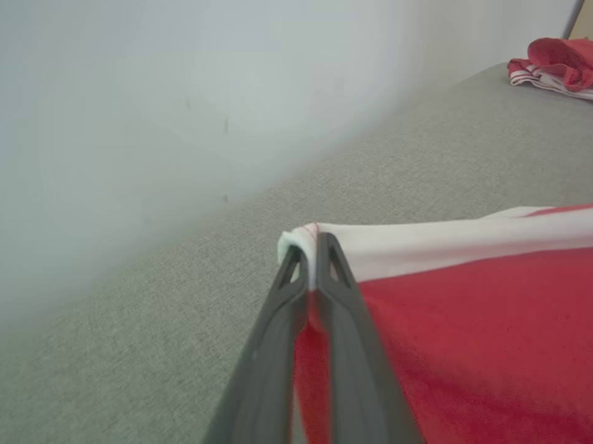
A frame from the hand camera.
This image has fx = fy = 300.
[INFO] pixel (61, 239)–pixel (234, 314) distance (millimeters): 234
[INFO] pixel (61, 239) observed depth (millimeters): 293
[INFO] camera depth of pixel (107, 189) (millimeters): 300
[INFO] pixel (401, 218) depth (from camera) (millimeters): 219
